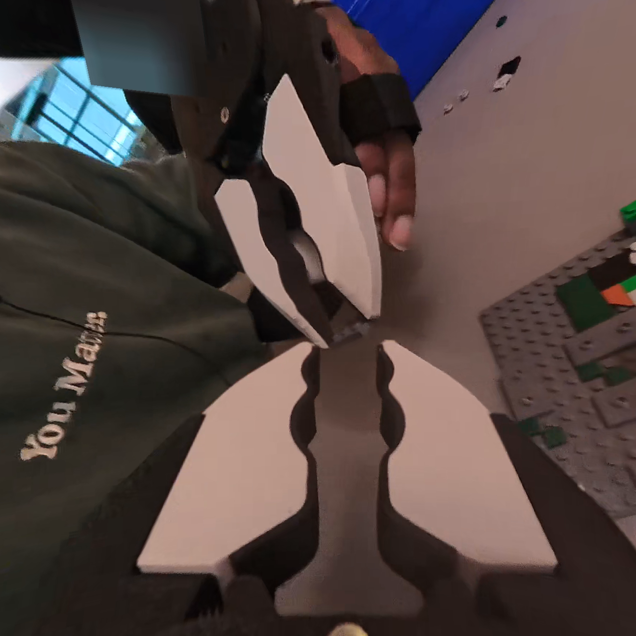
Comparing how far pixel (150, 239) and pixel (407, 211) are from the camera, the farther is pixel (150, 239).
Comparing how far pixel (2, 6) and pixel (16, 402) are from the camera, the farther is pixel (16, 402).
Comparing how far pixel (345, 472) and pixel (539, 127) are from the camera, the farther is pixel (539, 127).
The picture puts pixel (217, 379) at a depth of 0.332 meters.
